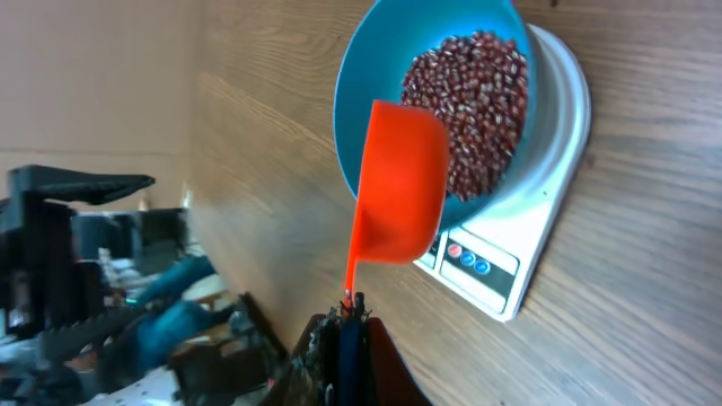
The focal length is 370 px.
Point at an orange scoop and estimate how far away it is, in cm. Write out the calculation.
Location: (404, 165)
Opposite edges: (357, 201), (440, 213)
Size in the image = sqrt((440 - 357)^2 + (213 - 201)^2) = 84 px
True size ≈ 3.0 cm
Distance = focal length * true size / size in the image = 370 * 3.0 / 84 = 13.2 cm
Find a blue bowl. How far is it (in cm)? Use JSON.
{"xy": [404, 27], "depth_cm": 27.3}
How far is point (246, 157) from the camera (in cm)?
69.2
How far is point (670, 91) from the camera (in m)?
0.22
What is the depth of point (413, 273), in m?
0.38
